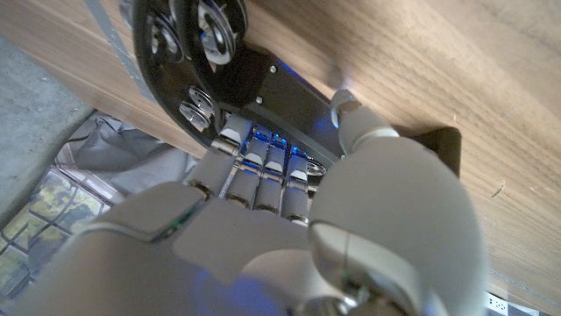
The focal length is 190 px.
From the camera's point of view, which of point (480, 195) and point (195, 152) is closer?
point (480, 195)

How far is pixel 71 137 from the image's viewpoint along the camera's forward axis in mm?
456

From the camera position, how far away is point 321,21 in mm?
104

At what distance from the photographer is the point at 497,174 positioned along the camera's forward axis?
156 mm

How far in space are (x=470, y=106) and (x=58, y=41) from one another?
415 millimetres

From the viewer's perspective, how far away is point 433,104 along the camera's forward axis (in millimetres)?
123

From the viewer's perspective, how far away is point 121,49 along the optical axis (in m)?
0.199

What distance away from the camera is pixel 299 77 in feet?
0.466

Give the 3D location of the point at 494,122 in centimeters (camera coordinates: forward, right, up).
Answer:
(11.8, 12.8, 2.4)

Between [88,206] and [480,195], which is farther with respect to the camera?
[88,206]

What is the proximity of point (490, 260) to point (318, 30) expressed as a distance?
49.8 centimetres

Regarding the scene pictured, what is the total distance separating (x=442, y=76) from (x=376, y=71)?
0.034 meters

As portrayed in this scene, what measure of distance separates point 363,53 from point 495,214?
237mm

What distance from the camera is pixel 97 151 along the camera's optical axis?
44.6 cm

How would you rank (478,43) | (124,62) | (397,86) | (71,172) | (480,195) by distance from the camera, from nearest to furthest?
1. (478,43)
2. (397,86)
3. (480,195)
4. (124,62)
5. (71,172)

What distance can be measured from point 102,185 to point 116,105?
16.1cm

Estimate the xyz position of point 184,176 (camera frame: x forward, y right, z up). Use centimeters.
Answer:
(51.1, -26.1, -2.9)

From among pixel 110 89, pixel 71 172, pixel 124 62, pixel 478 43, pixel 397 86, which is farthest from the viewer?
pixel 71 172

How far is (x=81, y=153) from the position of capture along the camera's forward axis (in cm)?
43.7

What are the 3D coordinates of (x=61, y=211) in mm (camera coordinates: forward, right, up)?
(403, -461, -89)

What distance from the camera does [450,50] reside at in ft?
0.309

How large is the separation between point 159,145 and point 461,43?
1.942 feet

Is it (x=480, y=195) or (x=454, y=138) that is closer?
(x=454, y=138)
